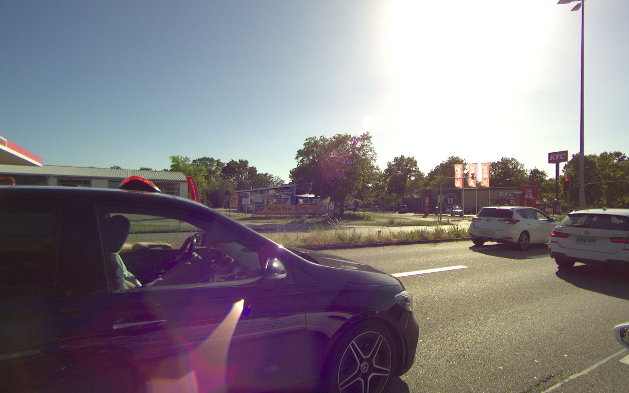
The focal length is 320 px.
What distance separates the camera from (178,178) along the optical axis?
52.9m

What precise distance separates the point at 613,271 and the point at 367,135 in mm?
25091

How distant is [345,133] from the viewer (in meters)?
30.3

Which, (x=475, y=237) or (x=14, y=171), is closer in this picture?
(x=475, y=237)

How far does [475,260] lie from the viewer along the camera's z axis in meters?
8.17

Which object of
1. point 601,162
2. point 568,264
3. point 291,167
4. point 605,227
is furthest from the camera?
point 601,162

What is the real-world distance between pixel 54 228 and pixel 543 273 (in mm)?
8349

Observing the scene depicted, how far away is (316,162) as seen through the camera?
1318 inches

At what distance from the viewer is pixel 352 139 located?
30945mm

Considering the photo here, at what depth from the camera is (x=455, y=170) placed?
56103 mm

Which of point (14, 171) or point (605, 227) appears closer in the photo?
point (605, 227)

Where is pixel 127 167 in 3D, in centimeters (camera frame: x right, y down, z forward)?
(-3404, -541, 5792)

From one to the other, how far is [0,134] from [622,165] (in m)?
102

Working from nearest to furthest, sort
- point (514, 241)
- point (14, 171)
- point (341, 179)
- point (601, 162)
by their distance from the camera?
point (514, 241)
point (341, 179)
point (14, 171)
point (601, 162)

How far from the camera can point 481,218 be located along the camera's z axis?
1144 cm

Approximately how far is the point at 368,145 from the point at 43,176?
44.8 metres

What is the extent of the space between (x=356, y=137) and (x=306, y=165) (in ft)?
18.5

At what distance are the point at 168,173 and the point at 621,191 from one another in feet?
286

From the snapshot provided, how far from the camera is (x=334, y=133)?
103ft

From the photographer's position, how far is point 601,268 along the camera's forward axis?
24.9ft

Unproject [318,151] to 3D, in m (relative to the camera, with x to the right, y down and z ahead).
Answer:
(0.14, -4.36, 30.91)

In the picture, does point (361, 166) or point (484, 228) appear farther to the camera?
point (361, 166)

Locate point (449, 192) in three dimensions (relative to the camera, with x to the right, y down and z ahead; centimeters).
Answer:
(3091, -154, 7523)
